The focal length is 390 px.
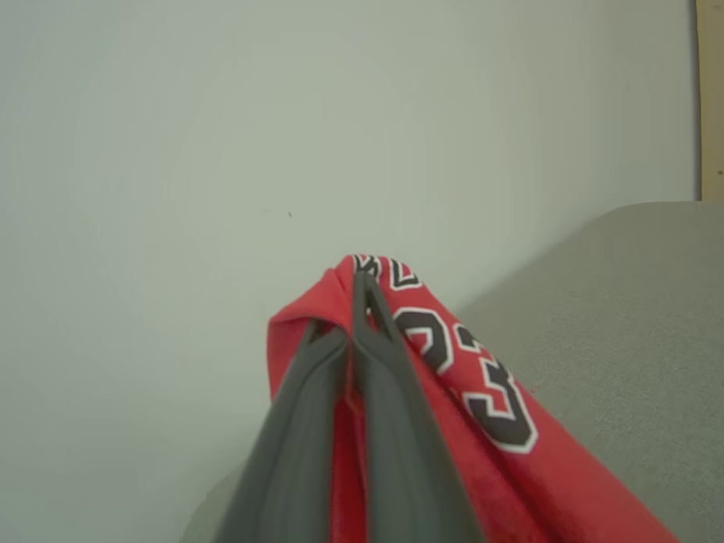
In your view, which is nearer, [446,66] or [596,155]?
[446,66]

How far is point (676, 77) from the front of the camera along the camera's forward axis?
2.858 feet

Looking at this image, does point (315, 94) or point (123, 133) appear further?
point (315, 94)

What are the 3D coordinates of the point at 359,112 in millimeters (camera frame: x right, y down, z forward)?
(-3, -193, 474)

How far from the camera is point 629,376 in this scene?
0.351m

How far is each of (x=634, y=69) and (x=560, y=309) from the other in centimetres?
59.9

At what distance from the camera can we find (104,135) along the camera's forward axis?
32.4 centimetres

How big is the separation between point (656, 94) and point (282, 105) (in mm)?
829

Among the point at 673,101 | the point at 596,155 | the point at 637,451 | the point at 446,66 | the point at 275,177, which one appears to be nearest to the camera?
the point at 637,451

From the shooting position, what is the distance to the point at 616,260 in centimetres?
54.2

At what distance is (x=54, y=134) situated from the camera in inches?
11.93

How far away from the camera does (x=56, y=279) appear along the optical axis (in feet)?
1.055

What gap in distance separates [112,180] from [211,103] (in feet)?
0.393

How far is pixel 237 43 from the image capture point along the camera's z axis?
1.232 ft

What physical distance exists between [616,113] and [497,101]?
31.8cm

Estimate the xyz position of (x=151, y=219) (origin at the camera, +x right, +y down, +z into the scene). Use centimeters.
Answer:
(-20.2, -5.0, 35.8)

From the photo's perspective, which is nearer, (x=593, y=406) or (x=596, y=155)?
(x=593, y=406)

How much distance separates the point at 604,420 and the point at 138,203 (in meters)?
0.442

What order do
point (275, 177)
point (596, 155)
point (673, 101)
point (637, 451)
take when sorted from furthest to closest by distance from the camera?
point (673, 101)
point (596, 155)
point (275, 177)
point (637, 451)

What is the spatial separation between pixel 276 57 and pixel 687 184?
1.078 m

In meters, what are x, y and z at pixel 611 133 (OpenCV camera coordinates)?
(0.468, -0.258, 0.755)

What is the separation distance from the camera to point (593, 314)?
442mm

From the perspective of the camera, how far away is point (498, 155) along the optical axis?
0.631 m
